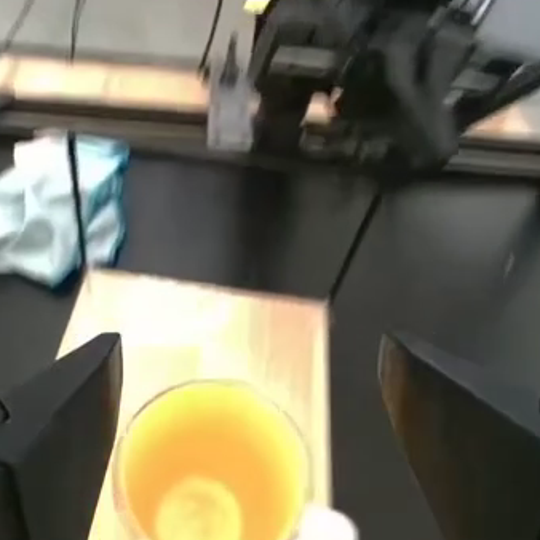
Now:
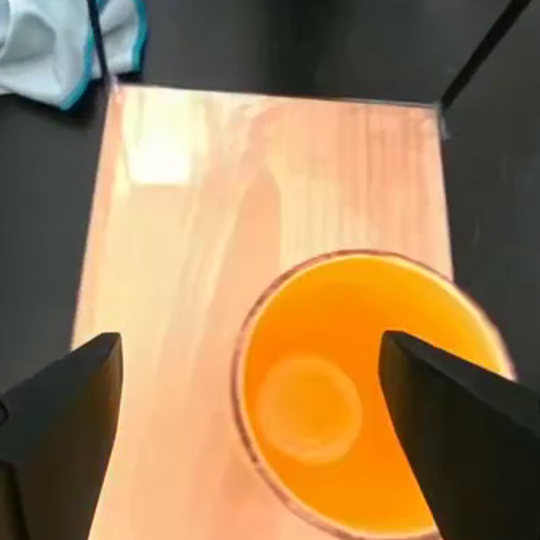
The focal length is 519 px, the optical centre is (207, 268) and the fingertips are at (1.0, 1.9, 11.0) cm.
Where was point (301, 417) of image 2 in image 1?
[191, 527]
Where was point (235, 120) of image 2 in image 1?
[176, 299]
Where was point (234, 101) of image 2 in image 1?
[177, 286]
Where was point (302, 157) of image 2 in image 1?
[221, 328]
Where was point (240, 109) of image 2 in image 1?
[181, 292]
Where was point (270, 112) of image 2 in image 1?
[203, 296]
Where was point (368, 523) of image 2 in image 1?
out of view
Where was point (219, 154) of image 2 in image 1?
[160, 322]
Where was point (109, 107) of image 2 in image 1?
[83, 287]
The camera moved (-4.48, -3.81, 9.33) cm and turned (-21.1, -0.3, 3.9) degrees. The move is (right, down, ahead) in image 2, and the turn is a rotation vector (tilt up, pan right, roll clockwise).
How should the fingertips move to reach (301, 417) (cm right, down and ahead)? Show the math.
Same point in image 1: (191, 527)
Lens distortion: small
Without the rotation = (191, 527) rotated by (21.1, 0.3, -3.9) degrees = (205, 318)
Disparity in y = 318 - 417 = -99 px
Pixels from centre = 318 - 268 = 50 px
Depth = (focal length * move down - pixels from centre * move ahead) / disparity = (519 * (-3.81) - 50 * 9.33) / (-99) = (-1977.39 - 466.5) / (-99) = -2443.89 / (-99) = 24.7 cm
Right of the camera = (x - centre x) * depth / focal length = (301 - 207) * 24.7 / 519 = 4.5 cm
Down from the camera = (y - centre y) * depth / focal length = (417 - 268) * 24.7 / 519 = 7.1 cm
Offset = (right, down, depth) - fingertips = (4.5, 7.1, 24.7) - (1.0, 1.9, 11.0) = (3.5, 5.2, 13.7) cm
Would closing now pinch that exact spot? no
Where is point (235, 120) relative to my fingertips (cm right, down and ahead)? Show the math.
Same point in image 1: (176, 299)
Lens distortion: small
Without the rotation = (176, 299) rotated by (21.1, 0.3, -3.9) degrees = (173, 105)
Disparity in x = 173 - 235 = -62 px
Pixels from centre = 173 - 207 = -34 px
Depth = (focal length * move right - pixels from centre * move ahead) / disparity = (519 * (-4.48) - (-34) * 9.33) / (-62) = (-2325.12 - (-317.22)) / (-62) = -2007.9 / (-62) = 32.4 cm
Right of the camera = (x - centre x) * depth / focal length = (235 - 207) * 32.4 / 519 = 1.7 cm
Down from the camera = (y - centre y) * depth / focal length = (120 - 268) * 32.4 / 519 = -9.2 cm
Offset = (right, down, depth) - fingertips = (1.7, -9.2, 32.4) - (1.0, 1.9, 11.0) = (0.7, -11.1, 21.4) cm
Would closing now pinch that exact spot? no
